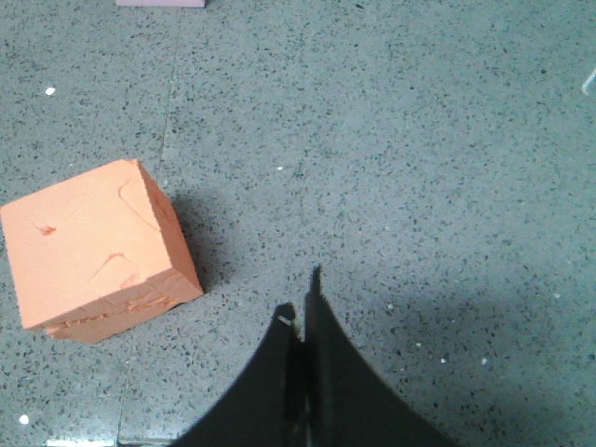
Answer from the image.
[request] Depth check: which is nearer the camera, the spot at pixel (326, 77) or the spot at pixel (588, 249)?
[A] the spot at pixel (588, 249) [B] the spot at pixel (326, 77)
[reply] [A]
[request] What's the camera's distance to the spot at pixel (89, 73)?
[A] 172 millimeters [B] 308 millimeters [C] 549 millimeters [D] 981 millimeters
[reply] [B]
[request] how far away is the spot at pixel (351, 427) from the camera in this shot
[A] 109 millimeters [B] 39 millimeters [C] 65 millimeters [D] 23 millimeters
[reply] [C]
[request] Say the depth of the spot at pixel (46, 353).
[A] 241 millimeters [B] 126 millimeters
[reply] [A]
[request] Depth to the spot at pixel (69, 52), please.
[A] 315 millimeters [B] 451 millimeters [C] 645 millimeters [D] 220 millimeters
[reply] [A]
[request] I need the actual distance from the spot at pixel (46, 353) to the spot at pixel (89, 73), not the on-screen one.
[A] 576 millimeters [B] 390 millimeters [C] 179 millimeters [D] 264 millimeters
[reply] [C]
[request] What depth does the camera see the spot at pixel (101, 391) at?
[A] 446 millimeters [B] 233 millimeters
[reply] [B]
